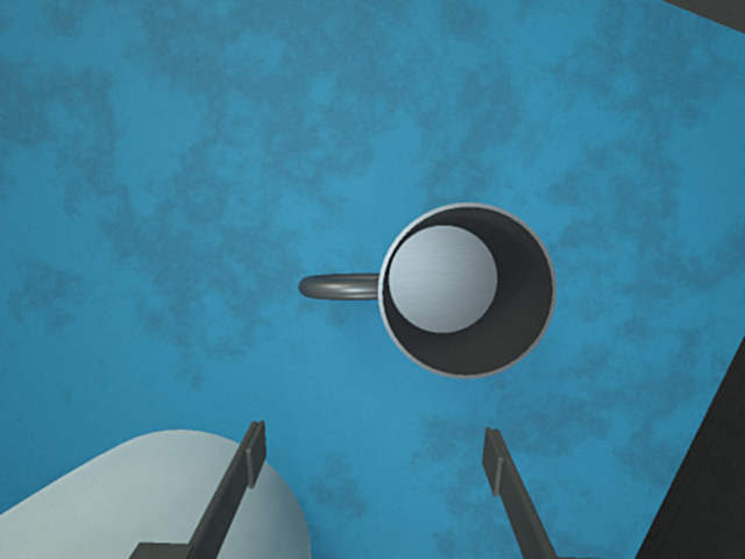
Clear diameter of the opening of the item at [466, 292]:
7.2 cm
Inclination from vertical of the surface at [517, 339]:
2 degrees
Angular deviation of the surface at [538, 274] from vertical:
2 degrees
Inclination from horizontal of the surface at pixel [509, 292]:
85 degrees
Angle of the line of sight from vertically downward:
5 degrees
